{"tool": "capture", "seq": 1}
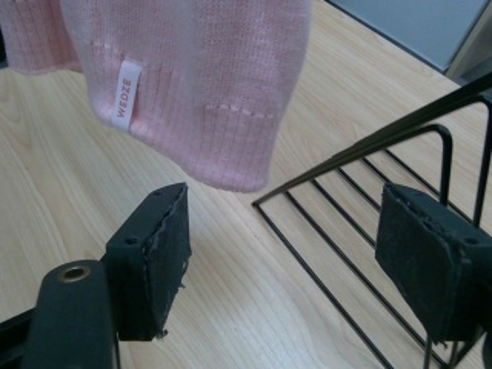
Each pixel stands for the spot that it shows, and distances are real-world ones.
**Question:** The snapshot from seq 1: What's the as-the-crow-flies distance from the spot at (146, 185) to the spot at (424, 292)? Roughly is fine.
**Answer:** 275 millimeters

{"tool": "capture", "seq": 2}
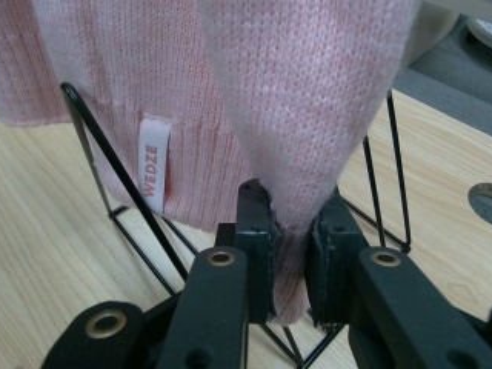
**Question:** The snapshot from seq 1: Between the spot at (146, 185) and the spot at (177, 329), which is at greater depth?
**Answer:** the spot at (146, 185)

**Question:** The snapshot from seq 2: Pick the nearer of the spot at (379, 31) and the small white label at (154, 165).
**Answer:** the spot at (379, 31)

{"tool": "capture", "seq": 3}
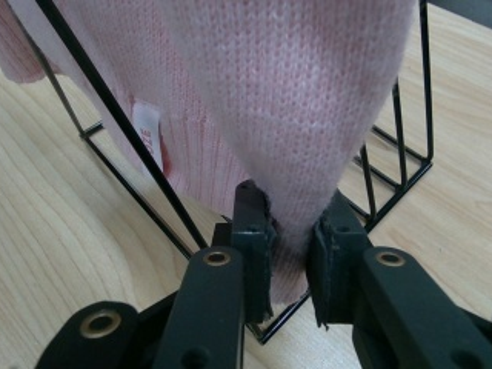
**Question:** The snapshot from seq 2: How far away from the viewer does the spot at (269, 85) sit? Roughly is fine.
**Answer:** 73 millimeters

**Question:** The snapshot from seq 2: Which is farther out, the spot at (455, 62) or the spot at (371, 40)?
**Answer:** the spot at (455, 62)

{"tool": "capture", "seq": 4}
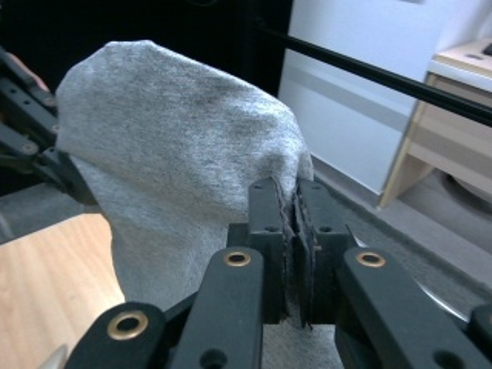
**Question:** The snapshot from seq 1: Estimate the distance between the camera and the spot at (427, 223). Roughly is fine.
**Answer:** 75 millimeters

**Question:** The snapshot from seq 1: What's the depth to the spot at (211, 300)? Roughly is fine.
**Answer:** 255 millimeters

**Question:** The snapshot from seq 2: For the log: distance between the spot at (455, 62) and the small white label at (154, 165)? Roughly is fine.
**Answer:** 1711 millimeters

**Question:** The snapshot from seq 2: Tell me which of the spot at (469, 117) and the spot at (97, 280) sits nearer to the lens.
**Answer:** the spot at (97, 280)

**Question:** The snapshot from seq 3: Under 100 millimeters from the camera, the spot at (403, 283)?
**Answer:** yes

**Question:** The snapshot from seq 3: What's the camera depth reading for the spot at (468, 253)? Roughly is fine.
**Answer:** 189 millimeters

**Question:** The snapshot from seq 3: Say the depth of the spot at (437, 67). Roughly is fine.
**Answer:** 276 millimeters

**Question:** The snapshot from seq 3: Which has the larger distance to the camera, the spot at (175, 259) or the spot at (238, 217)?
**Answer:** the spot at (175, 259)

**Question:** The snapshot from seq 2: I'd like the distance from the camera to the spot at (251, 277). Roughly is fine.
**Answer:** 79 millimeters

